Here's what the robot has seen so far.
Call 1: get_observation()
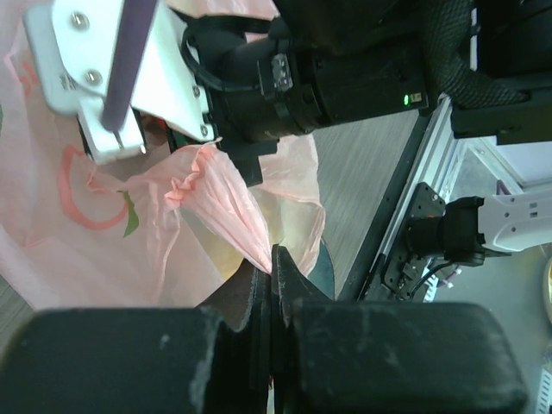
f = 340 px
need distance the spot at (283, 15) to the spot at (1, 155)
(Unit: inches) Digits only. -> 11.1
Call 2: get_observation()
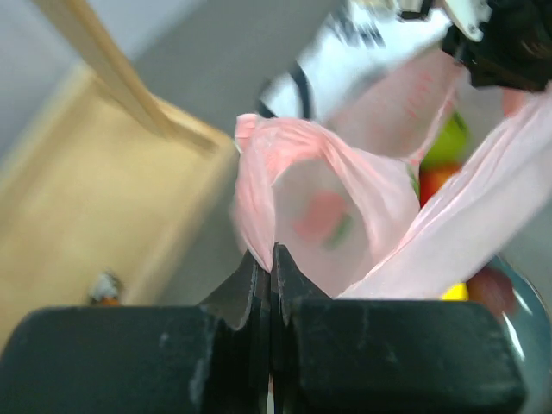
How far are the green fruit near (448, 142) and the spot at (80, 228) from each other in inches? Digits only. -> 19.1
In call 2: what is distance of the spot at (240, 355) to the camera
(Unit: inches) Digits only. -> 1.9
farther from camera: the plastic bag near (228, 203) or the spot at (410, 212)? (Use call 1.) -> spot at (410, 212)
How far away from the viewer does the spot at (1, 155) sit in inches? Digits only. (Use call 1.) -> 11.1
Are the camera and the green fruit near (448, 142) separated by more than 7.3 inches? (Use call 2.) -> Yes
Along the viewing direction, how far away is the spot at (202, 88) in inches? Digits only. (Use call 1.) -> 7.0
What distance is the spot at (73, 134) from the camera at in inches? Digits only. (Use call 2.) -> 18.4
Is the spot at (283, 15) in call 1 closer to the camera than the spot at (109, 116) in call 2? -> Yes
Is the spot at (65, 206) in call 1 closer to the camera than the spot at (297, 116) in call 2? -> Yes
